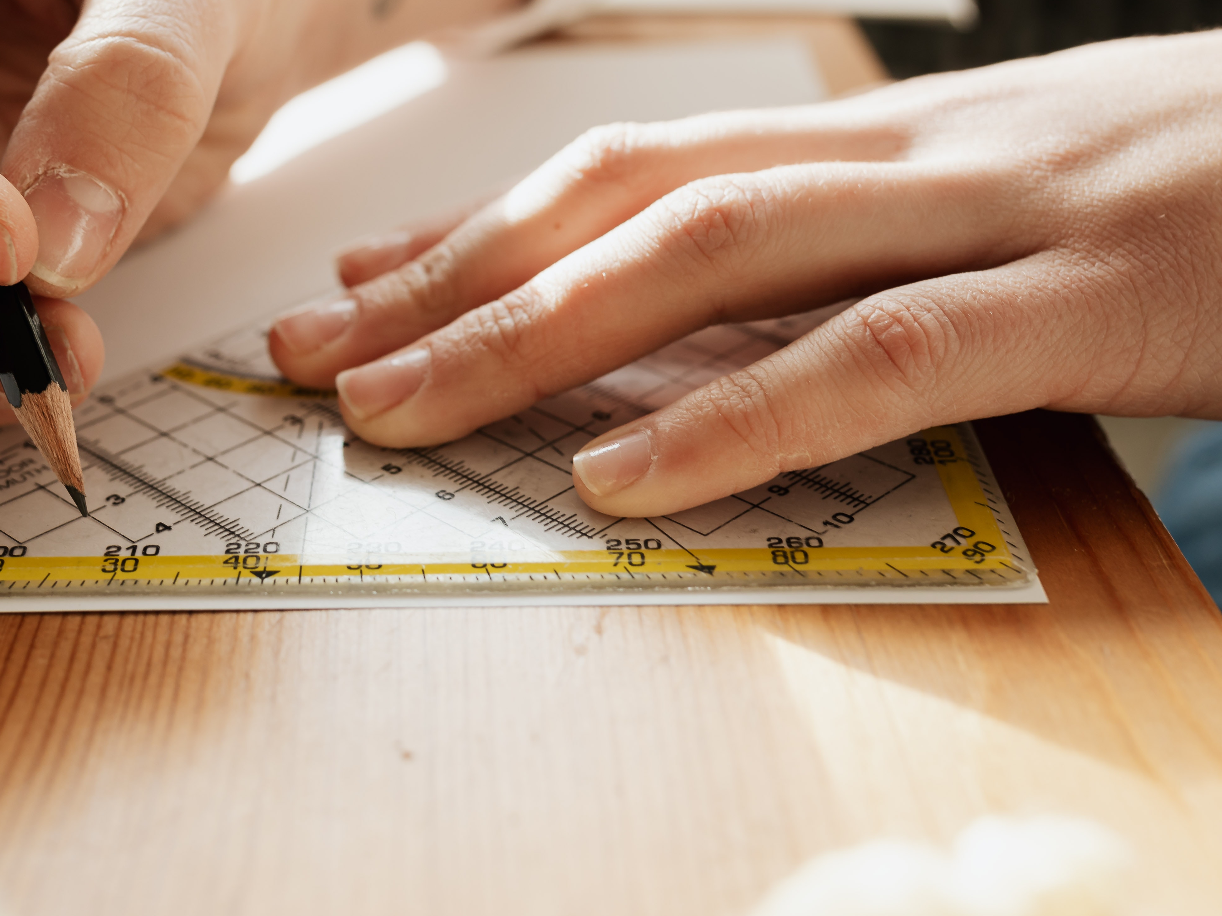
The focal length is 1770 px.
Q: How far away does the sharpened pencil tip at 55,439 sit from the point where this was shot?
1: 20.4cm 2: 10.2cm
A: 1
